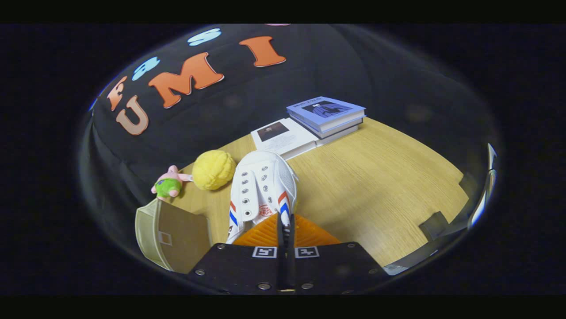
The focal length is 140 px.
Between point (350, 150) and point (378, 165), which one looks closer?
point (378, 165)

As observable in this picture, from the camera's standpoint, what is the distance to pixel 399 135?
35.0 centimetres

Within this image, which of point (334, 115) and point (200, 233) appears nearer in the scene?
point (200, 233)

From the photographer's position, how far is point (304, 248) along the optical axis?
0.232 feet

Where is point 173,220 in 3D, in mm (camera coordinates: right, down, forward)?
(-252, 139, 222)

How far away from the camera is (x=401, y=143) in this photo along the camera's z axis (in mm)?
327

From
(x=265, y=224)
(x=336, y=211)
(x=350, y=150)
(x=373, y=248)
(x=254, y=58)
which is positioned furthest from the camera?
(x=254, y=58)

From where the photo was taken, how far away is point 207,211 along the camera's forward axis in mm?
364

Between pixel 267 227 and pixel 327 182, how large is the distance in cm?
23.9

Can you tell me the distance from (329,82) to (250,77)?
1.436 ft

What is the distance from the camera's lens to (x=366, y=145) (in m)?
0.369

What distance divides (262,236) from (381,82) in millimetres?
1106

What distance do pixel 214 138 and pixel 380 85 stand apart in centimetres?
111.6

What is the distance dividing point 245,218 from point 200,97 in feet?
2.353

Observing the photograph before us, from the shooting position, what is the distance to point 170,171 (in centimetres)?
54.3

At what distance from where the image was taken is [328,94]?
0.732 m

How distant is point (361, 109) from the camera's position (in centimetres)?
37.7

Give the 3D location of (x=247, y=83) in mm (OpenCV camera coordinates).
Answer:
(-194, -457, 578)

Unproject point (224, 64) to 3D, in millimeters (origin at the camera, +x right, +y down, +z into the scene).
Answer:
(-293, -538, 470)

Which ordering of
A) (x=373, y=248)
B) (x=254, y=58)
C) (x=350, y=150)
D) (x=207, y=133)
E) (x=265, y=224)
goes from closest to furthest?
(x=265, y=224) → (x=373, y=248) → (x=350, y=150) → (x=254, y=58) → (x=207, y=133)

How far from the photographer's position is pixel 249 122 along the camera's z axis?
2.381 ft

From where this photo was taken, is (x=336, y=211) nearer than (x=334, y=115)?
Yes

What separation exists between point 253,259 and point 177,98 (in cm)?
81.2
